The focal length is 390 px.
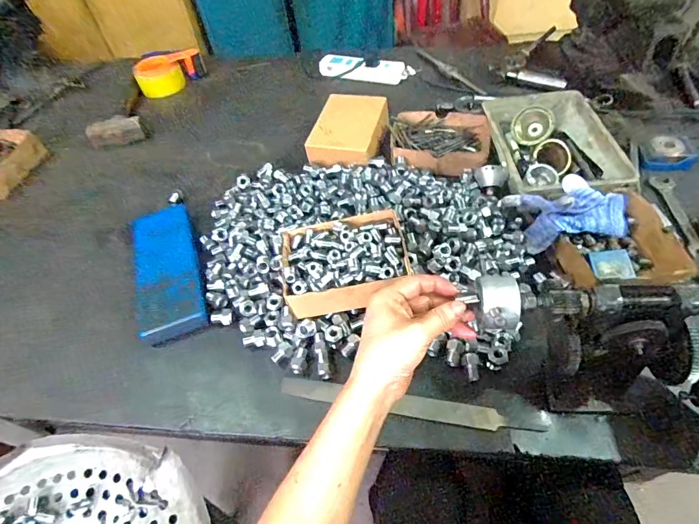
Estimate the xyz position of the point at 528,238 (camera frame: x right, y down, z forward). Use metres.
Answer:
(0.266, -0.035, 0.578)

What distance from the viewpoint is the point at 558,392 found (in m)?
0.450

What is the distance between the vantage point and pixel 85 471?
1.590 ft

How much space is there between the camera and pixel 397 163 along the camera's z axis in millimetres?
686

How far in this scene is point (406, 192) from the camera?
0.634 meters

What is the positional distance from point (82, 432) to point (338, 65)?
35.16 inches

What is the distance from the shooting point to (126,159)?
2.701ft

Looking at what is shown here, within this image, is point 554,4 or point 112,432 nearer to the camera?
point 112,432

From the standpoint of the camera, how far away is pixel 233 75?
1.021 m

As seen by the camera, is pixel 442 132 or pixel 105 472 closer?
pixel 105 472

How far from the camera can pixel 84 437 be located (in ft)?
1.629

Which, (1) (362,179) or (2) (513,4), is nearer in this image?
(1) (362,179)

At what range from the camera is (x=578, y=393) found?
1.458ft

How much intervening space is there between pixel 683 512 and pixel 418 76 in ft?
3.757

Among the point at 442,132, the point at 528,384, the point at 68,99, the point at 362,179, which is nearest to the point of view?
the point at 528,384

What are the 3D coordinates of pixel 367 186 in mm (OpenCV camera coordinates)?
(30, -126, 653)

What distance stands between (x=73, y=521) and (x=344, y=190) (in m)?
0.571

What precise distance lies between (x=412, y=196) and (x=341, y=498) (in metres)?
0.455

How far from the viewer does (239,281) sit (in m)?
0.566

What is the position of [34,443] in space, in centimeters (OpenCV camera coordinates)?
(-39.9, 23.1, 49.5)

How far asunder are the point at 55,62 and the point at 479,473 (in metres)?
1.471

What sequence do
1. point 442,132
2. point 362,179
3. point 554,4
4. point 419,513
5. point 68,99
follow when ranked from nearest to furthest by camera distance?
point 419,513 < point 362,179 < point 442,132 < point 68,99 < point 554,4

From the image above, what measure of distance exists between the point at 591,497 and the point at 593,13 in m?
1.009
